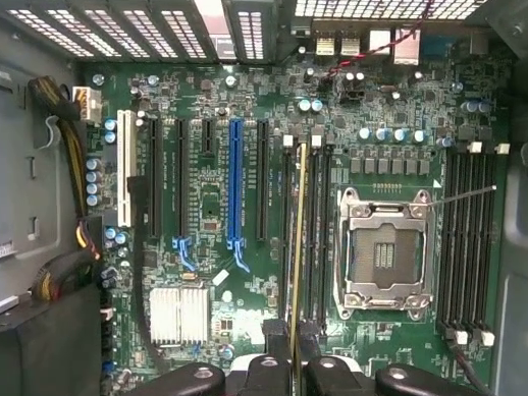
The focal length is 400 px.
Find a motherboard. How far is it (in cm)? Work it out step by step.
Location: (334, 198)
Endpoints: (103, 222), (502, 207)
Size in pixels = sqrt((502 - 103)^2 + (222 - 207)^2) = 399 px
Real size ≈ 31.0 cm
Depth = focal length * real size / size in pixels = 400 * 31.0 / 399 = 31.1 cm
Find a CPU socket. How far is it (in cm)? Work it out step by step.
Location: (382, 250)
Endpoints: (382, 309), (385, 202)
Size in pixels = sqrt((385 - 382)^2 + (309 - 202)^2) = 107 px
Real size ≈ 8.3 cm
Depth = focal length * real size / size in pixels = 400 * 8.3 / 107 = 31.0 cm
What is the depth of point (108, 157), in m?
0.303
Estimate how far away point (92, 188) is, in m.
0.303
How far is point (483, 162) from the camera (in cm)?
30.3
